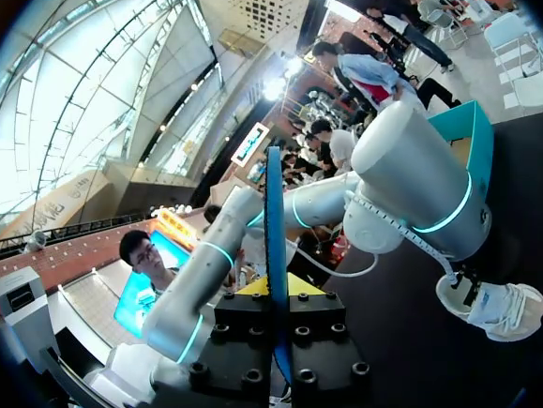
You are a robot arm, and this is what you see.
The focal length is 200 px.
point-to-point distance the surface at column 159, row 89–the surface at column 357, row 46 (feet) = 19.8
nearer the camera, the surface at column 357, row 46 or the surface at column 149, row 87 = surface at column 149, row 87
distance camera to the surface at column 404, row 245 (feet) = 1.8
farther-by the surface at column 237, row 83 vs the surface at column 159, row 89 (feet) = 5.7
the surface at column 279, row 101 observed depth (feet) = 21.1
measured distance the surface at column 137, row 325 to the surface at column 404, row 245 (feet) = 6.3
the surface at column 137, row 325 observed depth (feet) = 3.7
